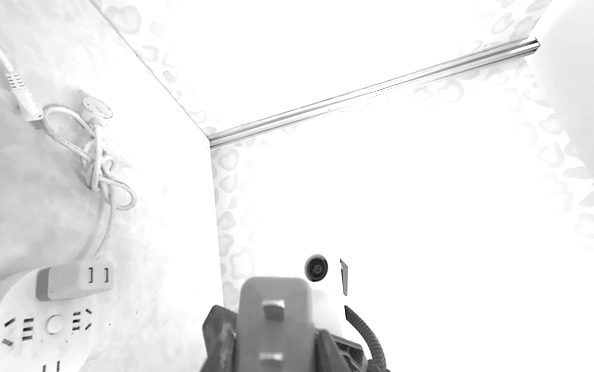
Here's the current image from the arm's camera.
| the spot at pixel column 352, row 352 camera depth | 15.4 centimeters |
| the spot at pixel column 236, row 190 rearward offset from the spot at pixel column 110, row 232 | 46.4 centimeters |
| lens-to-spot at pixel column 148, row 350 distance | 36.8 centimeters |
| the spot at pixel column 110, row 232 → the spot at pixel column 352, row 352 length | 33.7 centimeters |
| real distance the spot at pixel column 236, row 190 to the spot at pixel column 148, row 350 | 48.5 centimeters |
